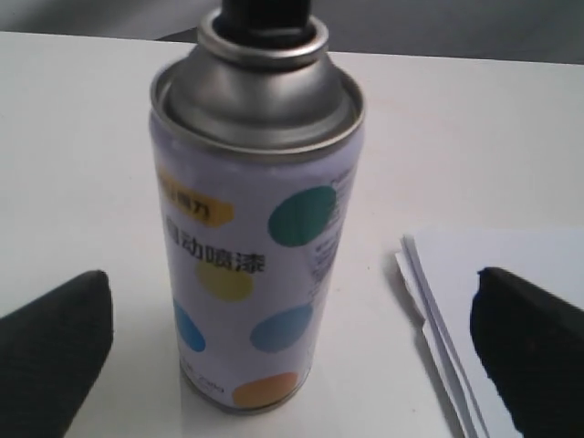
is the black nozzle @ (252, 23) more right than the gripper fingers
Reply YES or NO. NO
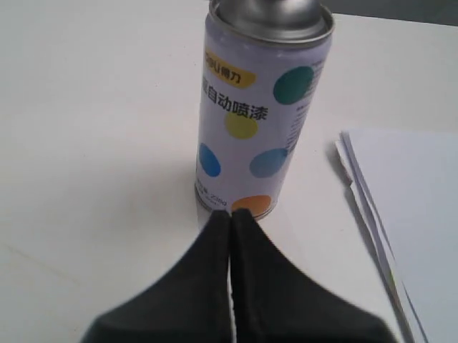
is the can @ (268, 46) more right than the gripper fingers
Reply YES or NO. YES
